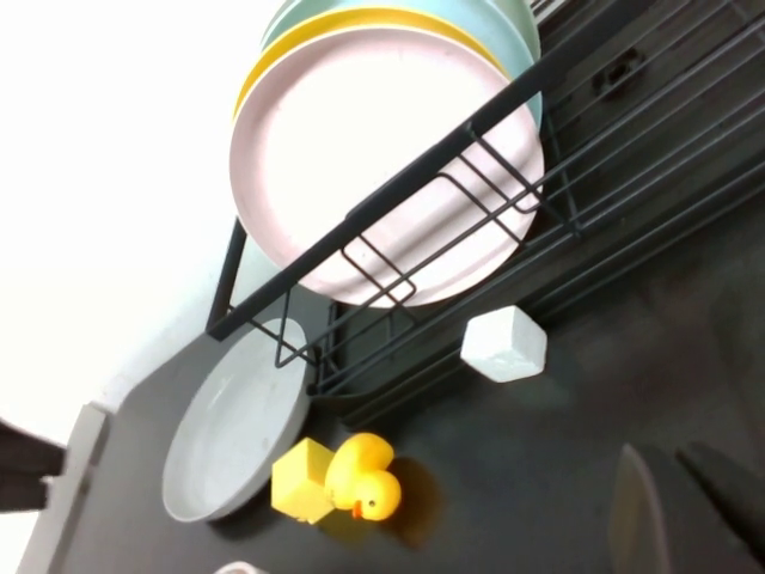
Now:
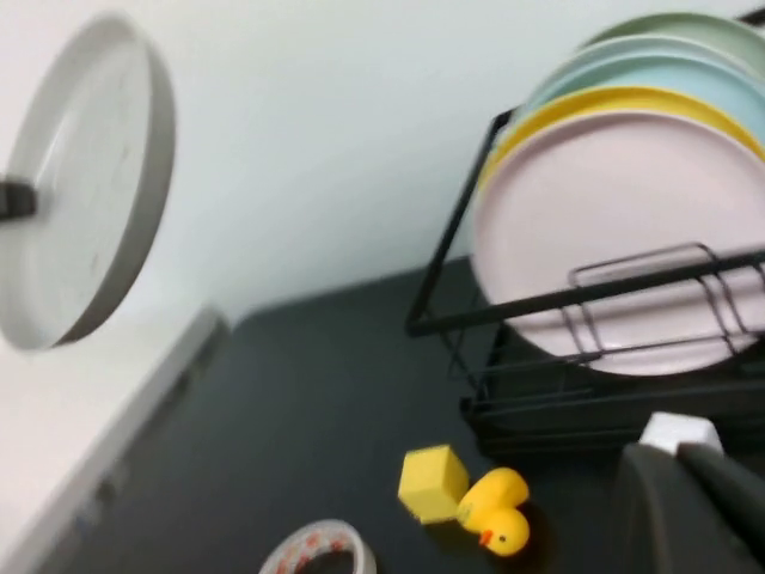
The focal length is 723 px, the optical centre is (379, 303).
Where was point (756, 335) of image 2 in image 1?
[530, 211]
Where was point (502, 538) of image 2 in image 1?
[372, 503]
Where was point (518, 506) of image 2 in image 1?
[386, 467]
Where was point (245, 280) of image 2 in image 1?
[115, 363]
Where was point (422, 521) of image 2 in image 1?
[311, 522]
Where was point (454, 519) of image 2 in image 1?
[334, 506]
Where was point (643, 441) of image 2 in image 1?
[466, 355]
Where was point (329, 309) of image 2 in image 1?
[193, 356]
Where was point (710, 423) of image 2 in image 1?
[513, 310]
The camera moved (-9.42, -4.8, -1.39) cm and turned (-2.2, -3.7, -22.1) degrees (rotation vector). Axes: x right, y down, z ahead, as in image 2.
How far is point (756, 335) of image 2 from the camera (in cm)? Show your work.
Match in image 1: (530, 211)
Lens distortion: small
Without the rotation = (530, 211) rotated by (2.2, 3.7, 22.1) degrees = (609, 256)
Shift in x = 609 - 756 = -147 px
Pixels from centre = 609 - 379 = 230 px
Depth = (focal length * move right - pixels from centre * move ahead) / shift = (723 * (-9.42) - 230 * (-1.39)) / (-147) = (-6810.66 - (-319.7)) / (-147) = -6490.96 / (-147) = 44.2 cm
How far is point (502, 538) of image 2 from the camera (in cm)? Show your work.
Match in image 1: (372, 503)
Lens distortion: small
Without the rotation = (372, 503) rotated by (2.2, 3.7, 22.1) degrees = (349, 465)
Shift in x = 349 - 502 = -153 px
Pixels from centre = 349 - 379 = -30 px
Depth = (focal length * move right - pixels from centre * move ahead) / shift = (723 * (-9.42) - (-30) * (-1.39)) / (-153) = (-6810.66 - 41.7) / (-153) = -6852.36 / (-153) = 44.8 cm
